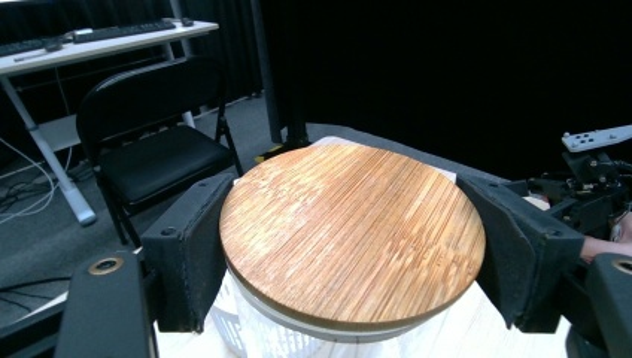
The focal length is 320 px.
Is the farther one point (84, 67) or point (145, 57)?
point (145, 57)

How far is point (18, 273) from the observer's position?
1.285 m

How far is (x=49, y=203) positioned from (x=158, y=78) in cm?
133.6

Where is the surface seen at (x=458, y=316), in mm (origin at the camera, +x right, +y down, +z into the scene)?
(155, 150, 352)

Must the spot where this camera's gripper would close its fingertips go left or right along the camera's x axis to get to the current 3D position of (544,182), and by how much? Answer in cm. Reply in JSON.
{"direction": "right", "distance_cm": 28.4}

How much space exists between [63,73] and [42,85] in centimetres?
12.7

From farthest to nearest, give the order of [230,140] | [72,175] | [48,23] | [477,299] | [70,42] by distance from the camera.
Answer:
[72,175] > [48,23] > [70,42] > [230,140] > [477,299]

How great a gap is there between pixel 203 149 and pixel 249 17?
5.623 feet

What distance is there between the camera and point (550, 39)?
0.604 m

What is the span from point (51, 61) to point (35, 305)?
0.887 metres

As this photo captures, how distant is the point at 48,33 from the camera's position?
1.601 metres

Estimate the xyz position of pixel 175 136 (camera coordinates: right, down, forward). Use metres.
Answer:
(-0.546, -0.166, 1.250)

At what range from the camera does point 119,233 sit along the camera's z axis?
1286mm

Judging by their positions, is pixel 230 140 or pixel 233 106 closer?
pixel 230 140

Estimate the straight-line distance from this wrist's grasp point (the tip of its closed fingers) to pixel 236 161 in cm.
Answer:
109.7

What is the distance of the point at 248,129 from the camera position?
2.285m

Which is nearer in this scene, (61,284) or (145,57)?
(61,284)

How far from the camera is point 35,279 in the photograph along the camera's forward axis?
1252 mm

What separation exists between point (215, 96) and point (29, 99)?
1.148 metres

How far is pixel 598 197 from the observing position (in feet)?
1.105

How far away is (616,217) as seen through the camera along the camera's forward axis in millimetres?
336

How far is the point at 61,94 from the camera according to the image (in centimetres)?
161.7

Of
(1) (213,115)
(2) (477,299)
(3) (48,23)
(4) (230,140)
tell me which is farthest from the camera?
(1) (213,115)

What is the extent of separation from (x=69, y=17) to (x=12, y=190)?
961 millimetres

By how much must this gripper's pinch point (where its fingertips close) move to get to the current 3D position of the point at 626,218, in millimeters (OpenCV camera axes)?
(307, 33, 214)

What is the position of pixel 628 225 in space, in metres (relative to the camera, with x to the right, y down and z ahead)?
(0.314, 0.047, 0.323)

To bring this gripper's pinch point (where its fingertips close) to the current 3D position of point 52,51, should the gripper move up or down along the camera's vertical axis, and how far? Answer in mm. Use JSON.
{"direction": "up", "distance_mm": 508}
